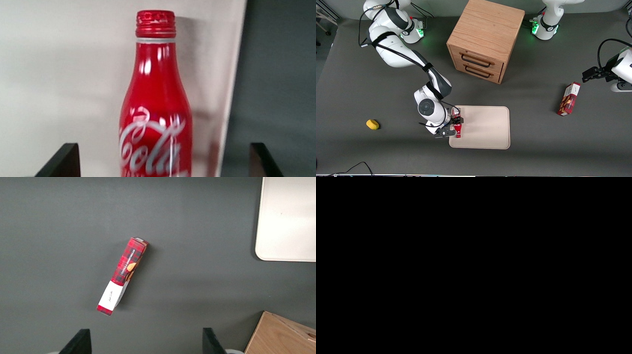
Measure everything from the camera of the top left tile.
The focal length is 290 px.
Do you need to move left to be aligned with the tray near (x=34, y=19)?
yes
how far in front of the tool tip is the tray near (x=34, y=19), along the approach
10.7 centimetres
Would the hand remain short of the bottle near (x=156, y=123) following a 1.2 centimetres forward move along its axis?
yes
